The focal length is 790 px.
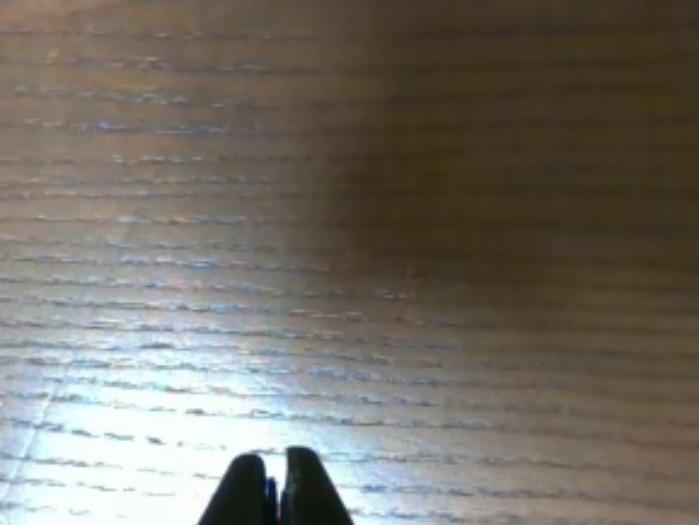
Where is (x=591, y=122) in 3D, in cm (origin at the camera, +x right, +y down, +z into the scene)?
(4.0, -2.4, 13.5)

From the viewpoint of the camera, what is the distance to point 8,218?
0.138 m

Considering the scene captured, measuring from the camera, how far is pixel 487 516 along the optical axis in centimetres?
14.3

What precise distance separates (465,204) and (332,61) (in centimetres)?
3.3

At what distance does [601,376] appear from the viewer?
140 mm

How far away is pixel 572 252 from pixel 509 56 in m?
0.035

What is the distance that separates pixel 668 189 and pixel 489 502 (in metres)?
0.061

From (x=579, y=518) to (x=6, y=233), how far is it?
11.4cm

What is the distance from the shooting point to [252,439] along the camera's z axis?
5.60 inches

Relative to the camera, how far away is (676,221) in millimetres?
137

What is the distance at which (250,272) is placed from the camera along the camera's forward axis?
0.455ft

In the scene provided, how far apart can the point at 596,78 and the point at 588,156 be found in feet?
0.042

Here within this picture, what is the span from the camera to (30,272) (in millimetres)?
139

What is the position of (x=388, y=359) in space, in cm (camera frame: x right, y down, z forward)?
(0.6, 1.7, 14.0)

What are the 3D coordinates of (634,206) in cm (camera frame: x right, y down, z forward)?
(4.7, -0.9, 13.6)

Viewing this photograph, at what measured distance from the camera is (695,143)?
0.135m

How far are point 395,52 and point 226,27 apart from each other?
0.097 feet

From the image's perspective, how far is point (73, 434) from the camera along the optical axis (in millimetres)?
143
